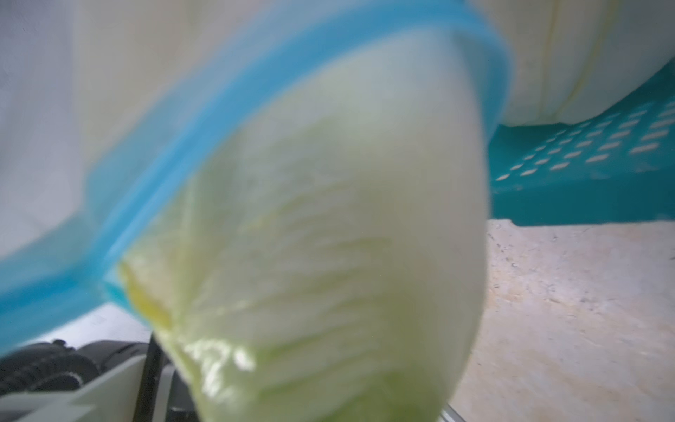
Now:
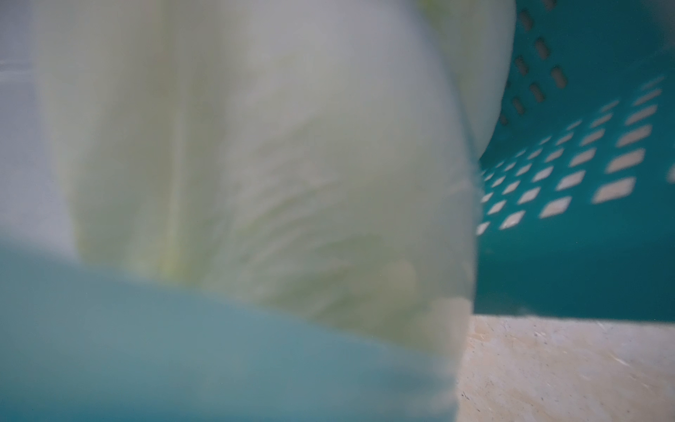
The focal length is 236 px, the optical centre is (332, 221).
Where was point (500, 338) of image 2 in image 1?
[540, 298]
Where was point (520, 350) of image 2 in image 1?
[559, 311]
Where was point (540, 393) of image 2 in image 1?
[564, 352]
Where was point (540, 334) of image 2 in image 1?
[593, 299]
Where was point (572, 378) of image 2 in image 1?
[612, 342]
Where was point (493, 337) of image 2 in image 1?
[531, 297]
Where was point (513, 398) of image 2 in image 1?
[528, 354]
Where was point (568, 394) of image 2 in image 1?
[598, 355]
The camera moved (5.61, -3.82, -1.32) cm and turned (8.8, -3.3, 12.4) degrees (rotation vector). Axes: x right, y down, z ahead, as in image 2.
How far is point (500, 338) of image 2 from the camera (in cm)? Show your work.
Match in image 1: (540, 298)
Lens distortion: small, but non-square pixels can throw off triangulation
Estimated depth ~ 18.3 cm
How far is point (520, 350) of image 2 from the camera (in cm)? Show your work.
Match in image 1: (559, 311)
Lens distortion: small, but non-square pixels can throw off triangulation
Estimated depth ~ 17.2 cm
